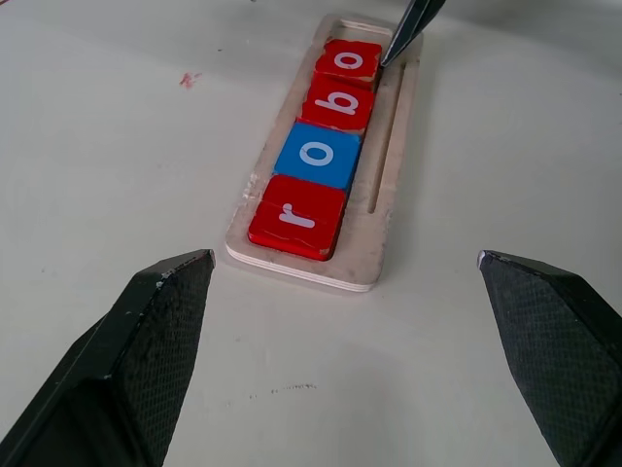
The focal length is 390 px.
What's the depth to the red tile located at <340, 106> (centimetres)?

About 17.4 centimetres.

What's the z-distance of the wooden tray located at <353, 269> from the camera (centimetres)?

About 14.0 centimetres.

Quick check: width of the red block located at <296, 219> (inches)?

About 1.2 inches.

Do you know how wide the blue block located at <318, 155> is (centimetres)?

About 3.1 centimetres.

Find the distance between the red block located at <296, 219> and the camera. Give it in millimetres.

About 143 millimetres.

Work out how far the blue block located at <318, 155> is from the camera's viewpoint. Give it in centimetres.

About 15.9 centimetres.

